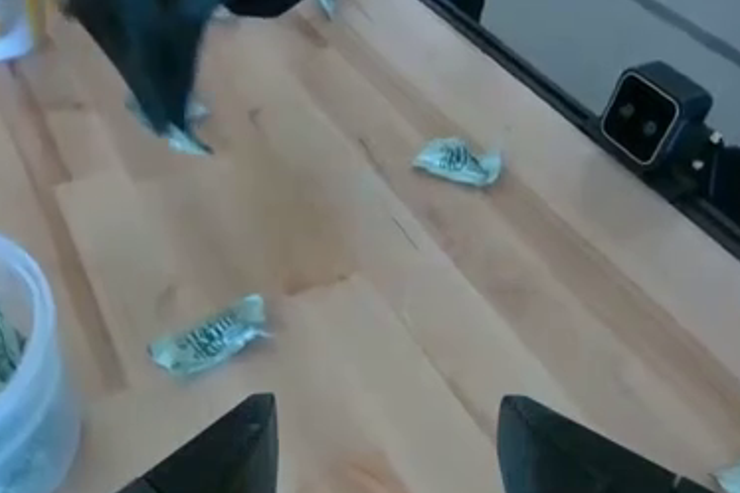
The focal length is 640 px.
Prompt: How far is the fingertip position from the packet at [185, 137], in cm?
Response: 24.8

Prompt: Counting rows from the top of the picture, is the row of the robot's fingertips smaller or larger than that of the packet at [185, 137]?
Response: larger

